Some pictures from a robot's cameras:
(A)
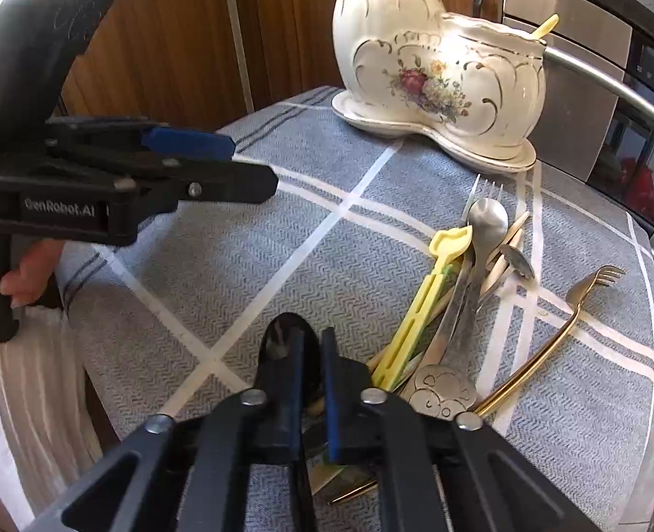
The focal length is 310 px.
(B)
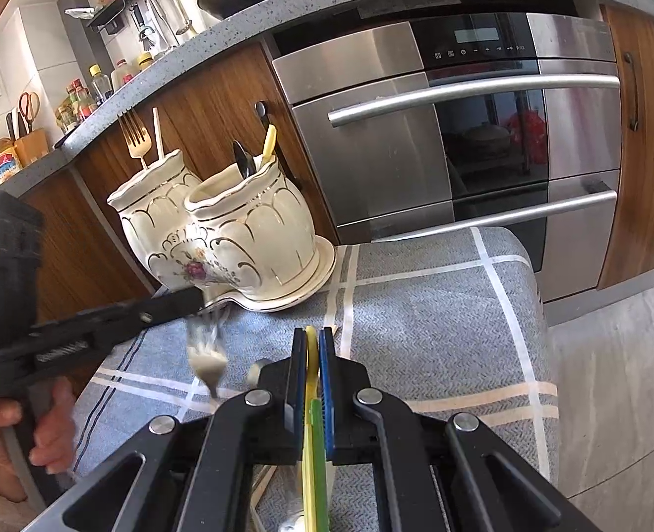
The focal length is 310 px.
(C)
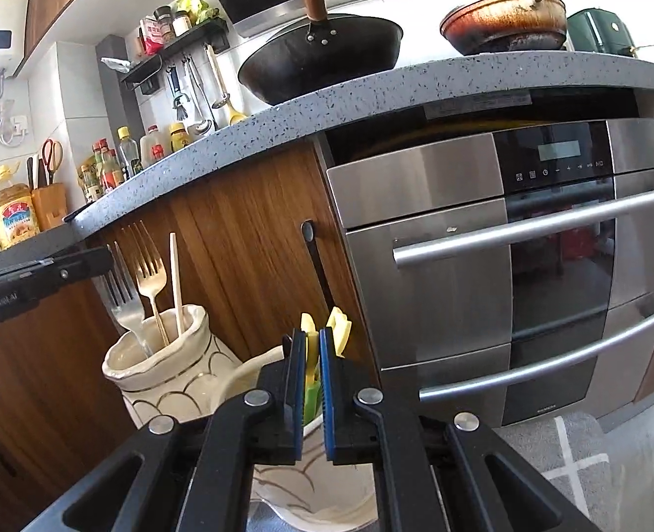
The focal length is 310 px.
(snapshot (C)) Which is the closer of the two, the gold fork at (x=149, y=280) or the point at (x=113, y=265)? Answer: the point at (x=113, y=265)
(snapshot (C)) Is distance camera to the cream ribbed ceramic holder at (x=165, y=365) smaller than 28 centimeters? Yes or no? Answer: yes
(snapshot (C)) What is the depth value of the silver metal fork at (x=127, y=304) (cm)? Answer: approximately 17.3 centimeters
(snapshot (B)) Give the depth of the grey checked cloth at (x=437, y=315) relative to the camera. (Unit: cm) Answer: approximately 20.3 centimeters
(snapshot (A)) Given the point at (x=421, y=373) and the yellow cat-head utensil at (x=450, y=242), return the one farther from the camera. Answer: the yellow cat-head utensil at (x=450, y=242)
